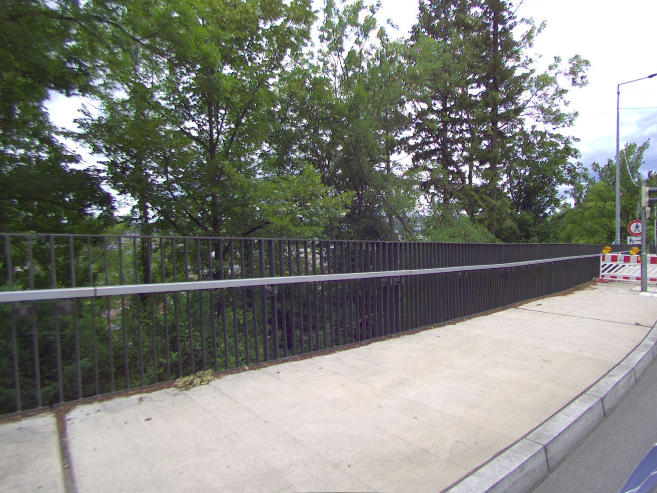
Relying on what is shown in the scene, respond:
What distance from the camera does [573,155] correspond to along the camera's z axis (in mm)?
18929

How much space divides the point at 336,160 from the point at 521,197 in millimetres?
9528

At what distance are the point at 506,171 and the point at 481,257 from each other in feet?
33.7

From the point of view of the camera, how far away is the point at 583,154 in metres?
18.6

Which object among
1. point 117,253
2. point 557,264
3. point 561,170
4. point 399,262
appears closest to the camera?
point 399,262

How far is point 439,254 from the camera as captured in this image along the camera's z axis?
6.66 m

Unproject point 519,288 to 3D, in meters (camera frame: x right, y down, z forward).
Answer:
(4.26, 0.91, 8.98)

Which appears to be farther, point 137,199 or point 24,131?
point 24,131

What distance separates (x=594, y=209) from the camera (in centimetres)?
3101

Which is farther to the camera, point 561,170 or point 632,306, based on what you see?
point 561,170

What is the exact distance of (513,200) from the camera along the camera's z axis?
18637 mm

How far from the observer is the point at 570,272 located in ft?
41.3

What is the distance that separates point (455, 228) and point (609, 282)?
655cm

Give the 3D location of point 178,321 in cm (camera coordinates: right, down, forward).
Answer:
(-708, 343, 1953)

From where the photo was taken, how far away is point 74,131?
8747 mm

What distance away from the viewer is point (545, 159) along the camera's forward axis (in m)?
18.4

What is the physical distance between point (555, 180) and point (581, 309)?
39.8 feet

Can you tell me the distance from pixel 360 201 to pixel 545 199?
8341 mm

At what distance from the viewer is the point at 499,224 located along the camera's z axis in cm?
1833

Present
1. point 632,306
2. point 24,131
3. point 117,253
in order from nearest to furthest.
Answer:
point 632,306
point 24,131
point 117,253

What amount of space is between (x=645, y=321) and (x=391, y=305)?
7.21 metres

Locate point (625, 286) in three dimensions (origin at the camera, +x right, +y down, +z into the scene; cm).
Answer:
(989, 127, 1328)

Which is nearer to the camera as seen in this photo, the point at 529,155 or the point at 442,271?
the point at 442,271
